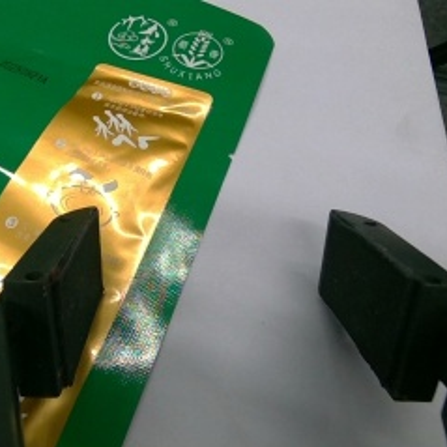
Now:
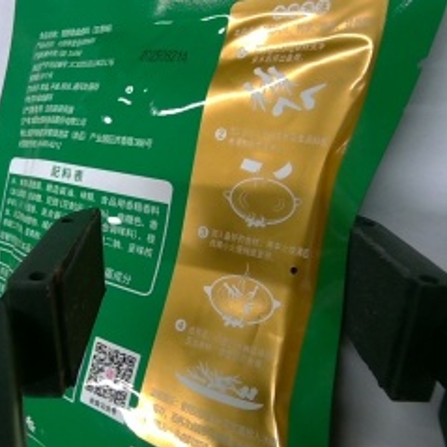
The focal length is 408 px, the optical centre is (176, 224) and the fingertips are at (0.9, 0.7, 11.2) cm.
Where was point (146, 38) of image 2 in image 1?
[11, 54]
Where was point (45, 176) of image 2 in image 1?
out of view
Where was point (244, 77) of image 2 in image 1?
[94, 112]
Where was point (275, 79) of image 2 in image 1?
[121, 122]
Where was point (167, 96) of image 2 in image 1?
[17, 100]
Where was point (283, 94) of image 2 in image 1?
[124, 133]
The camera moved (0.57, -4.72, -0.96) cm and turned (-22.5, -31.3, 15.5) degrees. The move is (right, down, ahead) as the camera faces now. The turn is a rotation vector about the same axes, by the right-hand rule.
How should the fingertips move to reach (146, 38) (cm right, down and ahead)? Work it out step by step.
Same point in image 1: (11, 54)
Lens distortion: small
With the camera's turn undone = (11, 54) rotated by (22.5, 31.3, -15.5) degrees = (162, -118)
Parallax in y = -118 - 38 = -156 px
Pixels from centre = -118 - 224 = -342 px
Depth = (focal length * move down - pixels from centre * move ahead) / parallax = (408 * (-4.72) - (-342) * (-0.96)) / (-156) = (-1925.76 - 328.32) / (-156) = -2254.08 / (-156) = 14.4 cm
Right of the camera = (x - centre x) * depth / focal length = (146 - 176) * 14.4 / 408 = -1.1 cm
Down from the camera = (y - centre y) * depth / focal length = (38 - 224) * 14.4 / 408 = -6.6 cm
Offset = (right, down, depth) - fingertips = (-1.1, -6.6, 14.4) - (0.9, 0.7, 11.2) = (-2.0, -7.3, 3.2) cm
Between the fingers? no
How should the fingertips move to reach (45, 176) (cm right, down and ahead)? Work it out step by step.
Same point in image 1: out of view, so can't triangulate
Depth ~ 15.8 cm
Right of the camera = (x - centre x) * depth / focal length = (45 - 176) * 15.8 / 408 = -5.1 cm
Down from the camera = (y - centre y) * depth / focal length = (176 - 224) * 15.8 / 408 = -1.9 cm
Offset = (right, down, depth) - fingertips = (-5.1, -1.9, 15.8) - (0.9, 0.7, 11.2) = (-6.0, -2.6, 4.6) cm
Between the fingers? no
